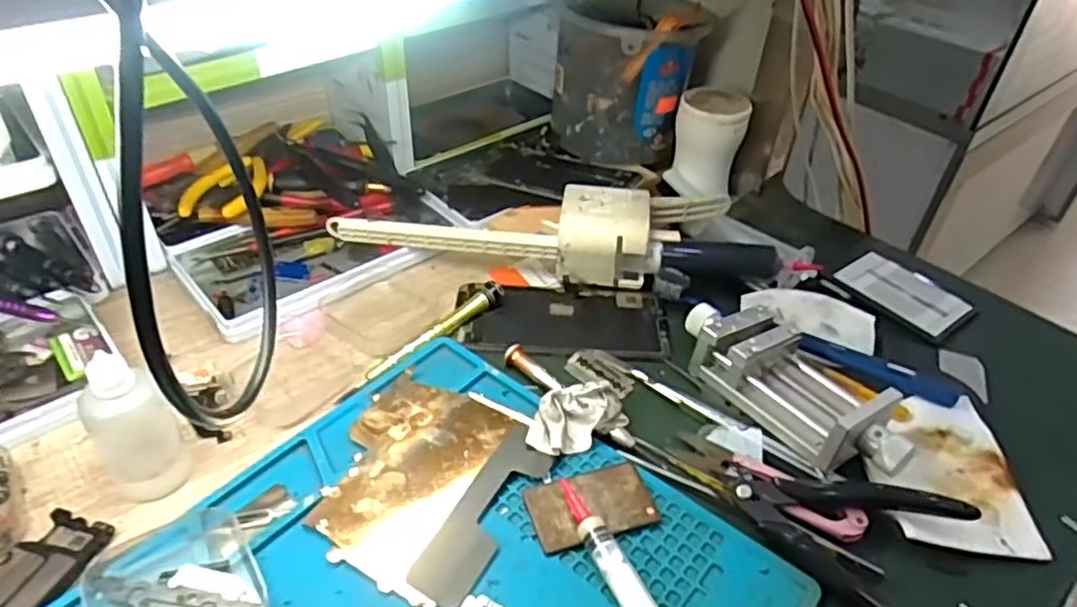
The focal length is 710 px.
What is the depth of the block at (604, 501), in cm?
35.0
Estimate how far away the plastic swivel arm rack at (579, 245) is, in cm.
48.3
